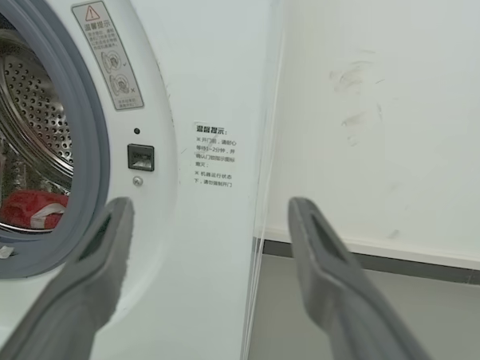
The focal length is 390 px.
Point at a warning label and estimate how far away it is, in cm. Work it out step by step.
Position in the image: (91, 13)
Endpoints: (87, 3), (133, 108)
Span in the image = √((133 - 87)² + (108 - 3)²) = 115 px
Physical span ≈ 8.2 cm
Distance from the camera = focal length × physical span / span in the image = 390 × 8.2 / 115 = 27.8 cm
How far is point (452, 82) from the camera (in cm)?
76.7
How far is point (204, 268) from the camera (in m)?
0.337
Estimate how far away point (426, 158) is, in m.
0.837
